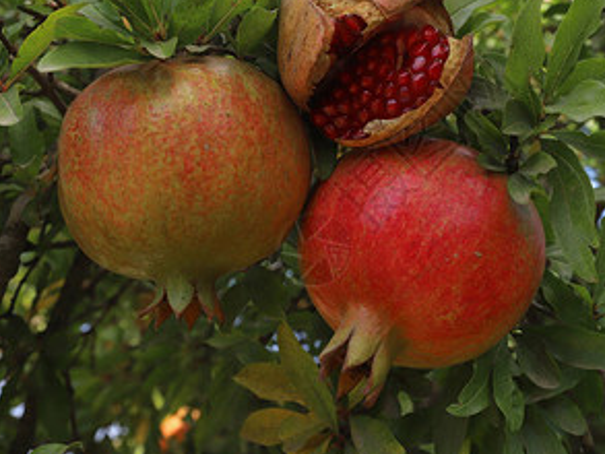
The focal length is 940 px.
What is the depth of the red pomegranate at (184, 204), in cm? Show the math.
Opposite edges: (189, 57), (189, 320)
Actual size ≈ 8.5 cm
Apparent size = 320 − 57 = 263 px
Depth = focal length × actual size ÷ apparent size = 940 × 8.5 ÷ 263 = 30.4 cm
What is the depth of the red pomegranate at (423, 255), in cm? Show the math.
Opposite edges: (374, 149), (374, 402)
Actual size ≈ 8.3 cm
Apparent size = 402 − 149 = 253 px
Depth = focal length × actual size ÷ apparent size = 940 × 8.3 ÷ 253 = 30.8 cm
